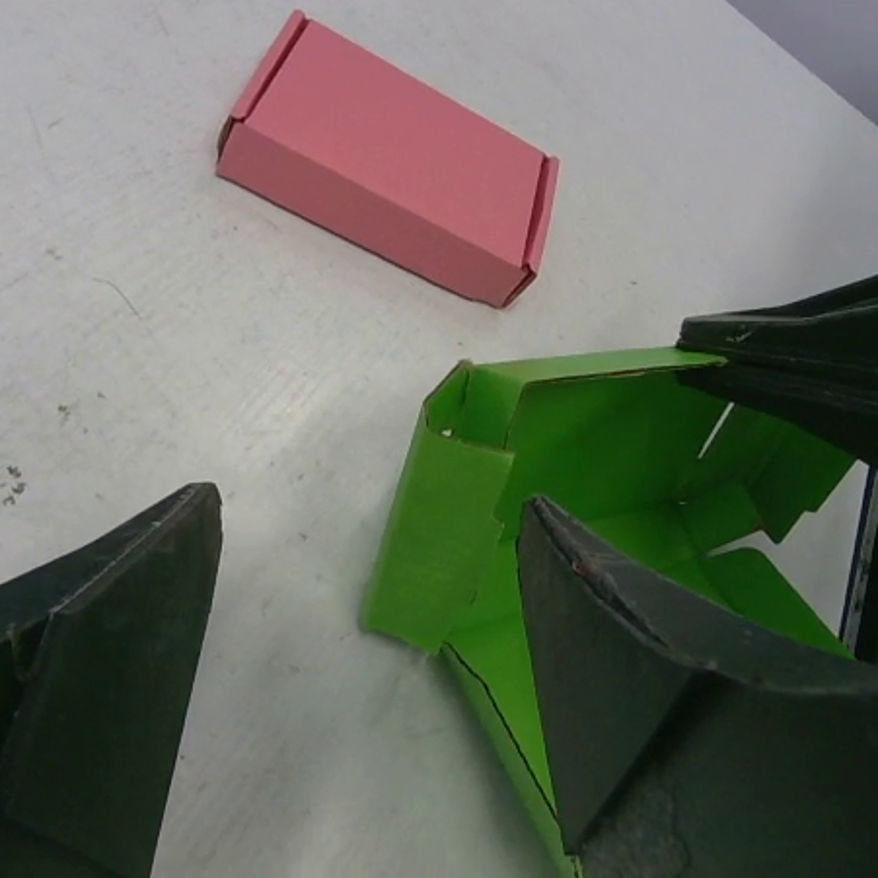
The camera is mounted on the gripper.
Input: Would taping a card over the left half of the image leave the paper box at column 674, row 474 mostly uncovered?
Output: yes
Input: In normalised coordinates running from -1 at the left edge to +1 at the right edge, is the paper box at column 674, row 474's horizontal coordinate positive or negative?
Output: positive
